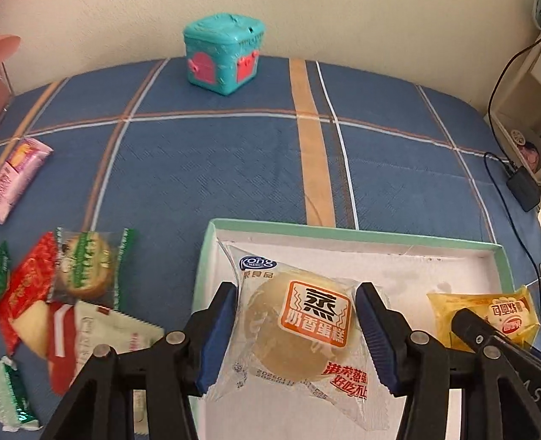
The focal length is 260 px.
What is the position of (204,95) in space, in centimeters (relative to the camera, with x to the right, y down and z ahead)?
(-8.2, -14.9, 28.2)

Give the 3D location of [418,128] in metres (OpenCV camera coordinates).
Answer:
(0.204, -0.128, 0.304)

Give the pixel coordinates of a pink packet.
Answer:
[17,178]

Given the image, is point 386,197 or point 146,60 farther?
point 146,60

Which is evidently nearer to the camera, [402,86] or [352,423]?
[352,423]

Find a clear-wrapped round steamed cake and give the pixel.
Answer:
(302, 327)

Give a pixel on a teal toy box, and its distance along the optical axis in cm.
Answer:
(224,53), 23.5 cm

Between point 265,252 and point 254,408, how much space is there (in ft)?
0.379

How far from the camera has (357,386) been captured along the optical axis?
9.1 cm

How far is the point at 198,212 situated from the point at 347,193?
0.134 metres

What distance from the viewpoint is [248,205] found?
21.6 centimetres

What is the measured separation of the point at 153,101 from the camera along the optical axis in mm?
270

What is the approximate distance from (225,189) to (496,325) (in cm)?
23.5

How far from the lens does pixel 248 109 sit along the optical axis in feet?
0.900

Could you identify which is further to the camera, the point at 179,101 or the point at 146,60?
the point at 146,60

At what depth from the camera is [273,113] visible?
10.74 inches

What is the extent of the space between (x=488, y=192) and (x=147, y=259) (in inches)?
16.31

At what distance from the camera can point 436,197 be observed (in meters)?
0.247

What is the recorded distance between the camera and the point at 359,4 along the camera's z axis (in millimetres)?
288

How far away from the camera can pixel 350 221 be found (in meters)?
0.220
